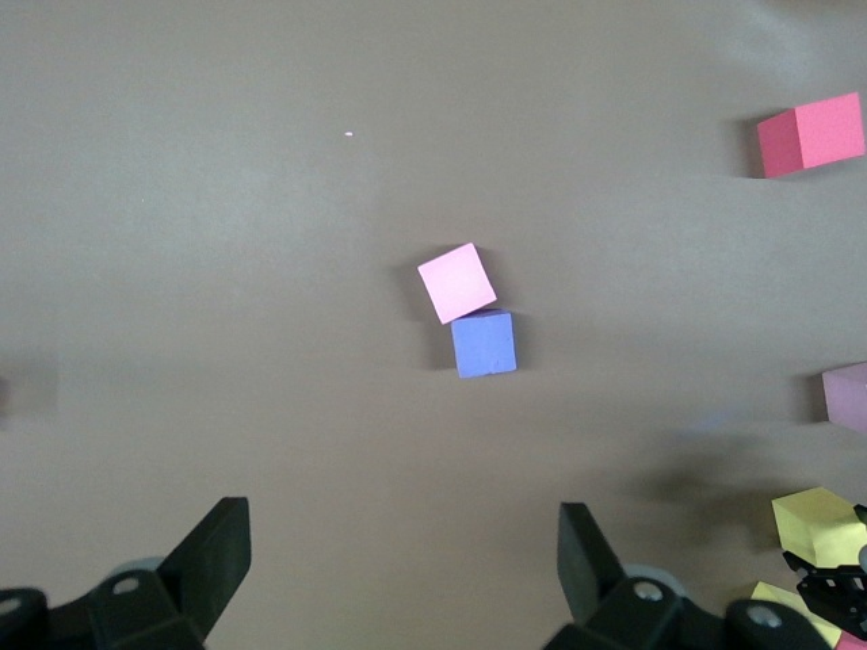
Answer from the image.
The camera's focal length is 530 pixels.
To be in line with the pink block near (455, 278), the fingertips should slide 0.03 m right.
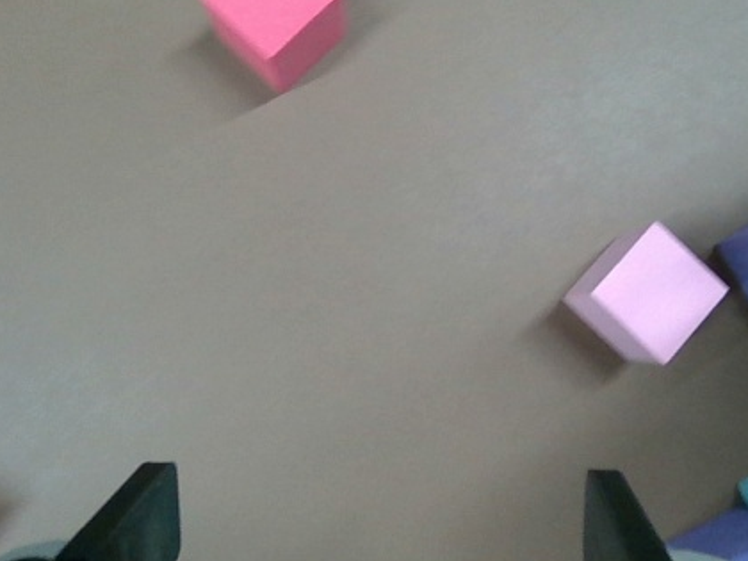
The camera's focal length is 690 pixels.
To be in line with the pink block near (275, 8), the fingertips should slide 0.08 m left.
